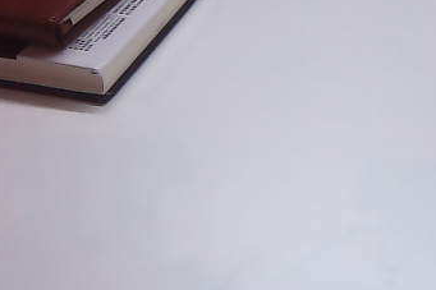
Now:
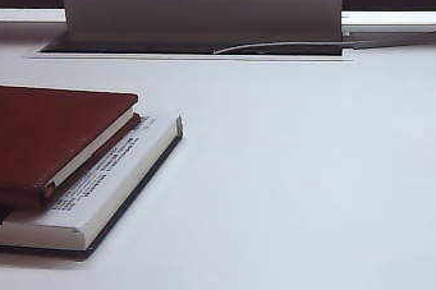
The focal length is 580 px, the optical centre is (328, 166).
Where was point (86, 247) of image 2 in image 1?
[104, 91]
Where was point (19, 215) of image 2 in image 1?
[35, 50]
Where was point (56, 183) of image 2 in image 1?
[73, 20]
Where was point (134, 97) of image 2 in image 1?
out of view
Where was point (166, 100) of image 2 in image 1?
out of view
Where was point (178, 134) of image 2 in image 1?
out of view
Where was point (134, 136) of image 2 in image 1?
out of view
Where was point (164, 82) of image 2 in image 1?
out of view
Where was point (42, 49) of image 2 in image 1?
out of view
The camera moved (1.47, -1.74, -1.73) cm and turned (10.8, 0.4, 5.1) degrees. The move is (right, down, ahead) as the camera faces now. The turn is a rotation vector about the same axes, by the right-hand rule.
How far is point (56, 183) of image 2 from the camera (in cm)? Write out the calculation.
Same point in image 1: (73, 20)
Lens distortion: small
Without the rotation = (73, 20) rotated by (-10.8, -0.4, -5.1) degrees = (68, 155)
Shift in y = 155 - 183 = -28 px
Pixels from centre = 155 - 166 = -11 px
Depth = (focal length * move down - pixels from centre * move ahead) / shift = (580 * (-1.74) - (-11) * (-1.73)) / (-28) = (-1009.2 - 19.03) / (-28) = -1028.23 / (-28) = 36.7 cm
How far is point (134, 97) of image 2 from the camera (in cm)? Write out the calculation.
Same point in image 1: out of view, so can't triangulate
Depth: about 47.3 cm
